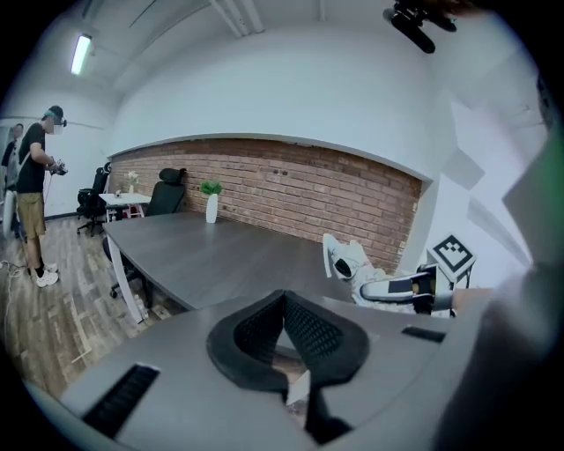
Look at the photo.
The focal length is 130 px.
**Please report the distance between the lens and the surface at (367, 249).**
0.905 meters

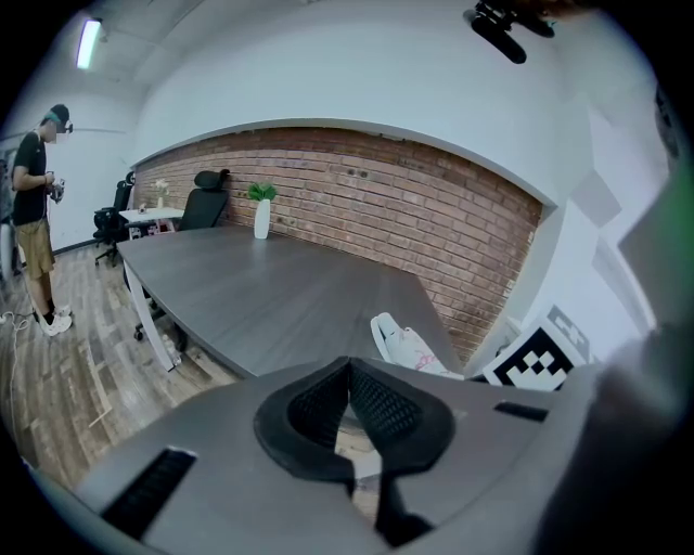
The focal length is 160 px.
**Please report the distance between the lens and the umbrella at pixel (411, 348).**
0.228 meters

